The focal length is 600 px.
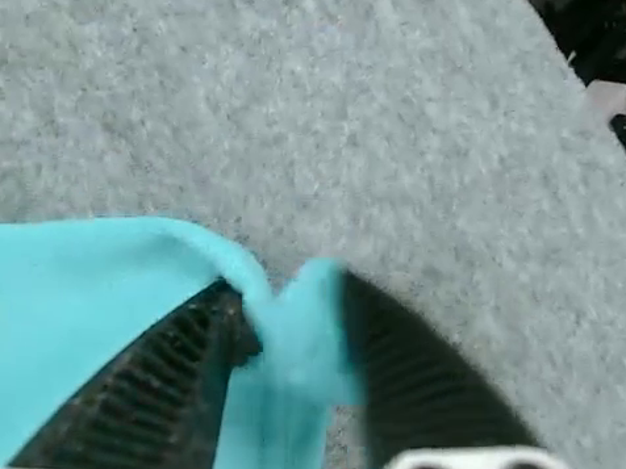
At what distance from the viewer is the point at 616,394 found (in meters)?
0.257

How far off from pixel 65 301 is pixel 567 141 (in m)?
0.202

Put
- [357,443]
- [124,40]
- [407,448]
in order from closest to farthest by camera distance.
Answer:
[407,448]
[124,40]
[357,443]

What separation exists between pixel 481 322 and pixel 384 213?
59mm

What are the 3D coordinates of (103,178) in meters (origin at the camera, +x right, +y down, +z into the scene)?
(-0.062, -0.017, 0.174)

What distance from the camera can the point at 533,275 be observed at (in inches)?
9.47

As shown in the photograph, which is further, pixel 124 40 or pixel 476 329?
pixel 476 329

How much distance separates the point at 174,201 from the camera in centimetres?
18.3

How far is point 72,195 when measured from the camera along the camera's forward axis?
0.170 m

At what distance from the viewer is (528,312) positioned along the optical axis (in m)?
0.239

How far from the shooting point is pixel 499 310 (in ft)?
0.767

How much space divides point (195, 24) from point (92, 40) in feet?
0.104

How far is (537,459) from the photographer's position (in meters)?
0.081

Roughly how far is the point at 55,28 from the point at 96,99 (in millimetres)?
23

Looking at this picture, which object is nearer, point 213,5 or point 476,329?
point 213,5

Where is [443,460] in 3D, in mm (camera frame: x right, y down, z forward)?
(18, 30, 82)

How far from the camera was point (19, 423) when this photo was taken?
14.6 cm

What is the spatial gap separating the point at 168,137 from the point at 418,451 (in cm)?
12.8

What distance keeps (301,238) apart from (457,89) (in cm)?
8.5

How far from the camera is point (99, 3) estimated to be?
17.3 centimetres

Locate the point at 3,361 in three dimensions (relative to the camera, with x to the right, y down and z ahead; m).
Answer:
(-0.076, 0.031, 0.146)

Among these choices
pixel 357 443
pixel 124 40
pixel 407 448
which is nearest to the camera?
pixel 407 448
